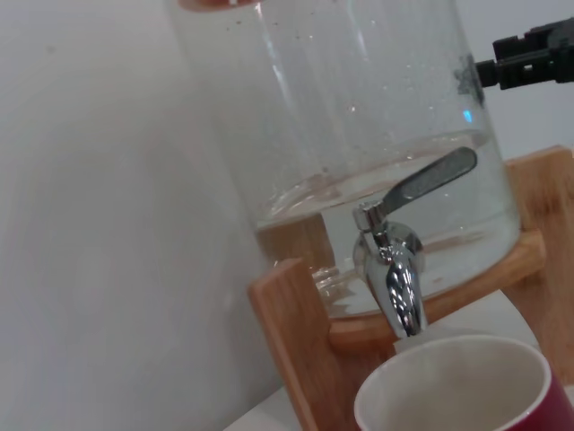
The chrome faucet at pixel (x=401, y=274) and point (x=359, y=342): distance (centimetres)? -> I get 5.5 centimetres.
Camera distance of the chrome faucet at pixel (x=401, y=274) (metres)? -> 0.229 metres or so.
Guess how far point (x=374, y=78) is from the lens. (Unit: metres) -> 0.272 metres or so.
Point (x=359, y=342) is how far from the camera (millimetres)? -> Point (x=359, y=342) sits about 267 millimetres away.
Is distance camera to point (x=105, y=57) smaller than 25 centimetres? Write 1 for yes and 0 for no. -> 0
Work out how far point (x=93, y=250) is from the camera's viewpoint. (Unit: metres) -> Looks like 0.383 metres.
